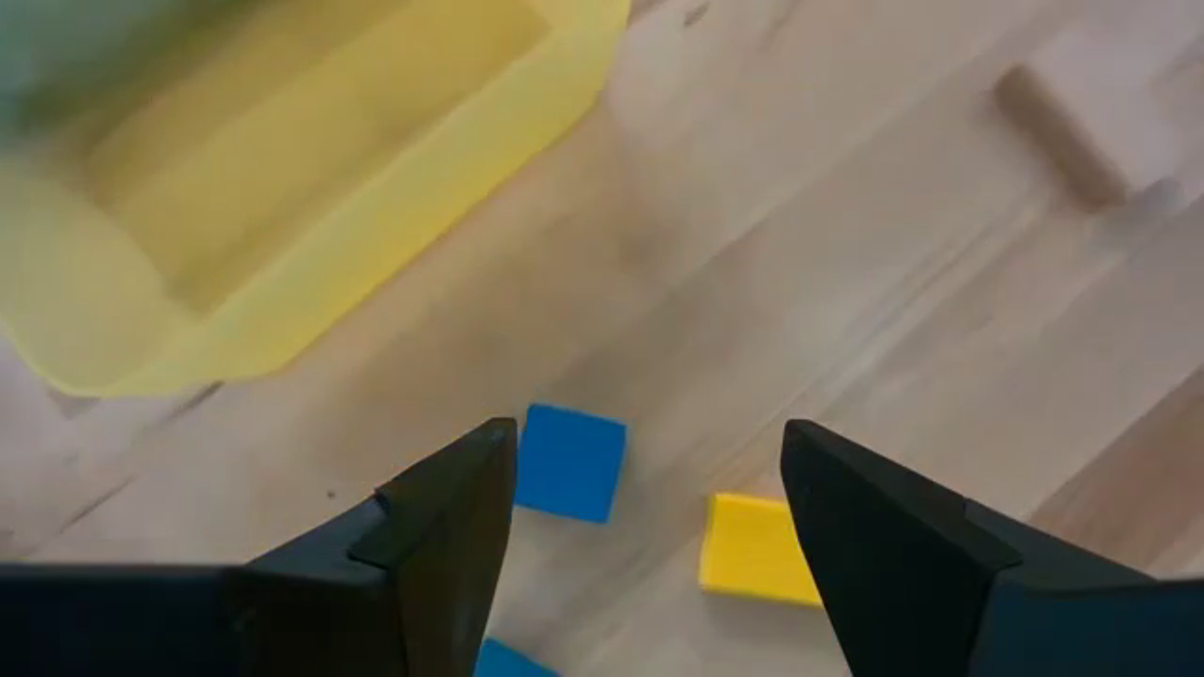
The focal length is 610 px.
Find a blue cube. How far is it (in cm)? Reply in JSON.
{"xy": [570, 461], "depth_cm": 18.2}
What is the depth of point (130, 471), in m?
0.201
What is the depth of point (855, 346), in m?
0.209
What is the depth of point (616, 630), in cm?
19.6
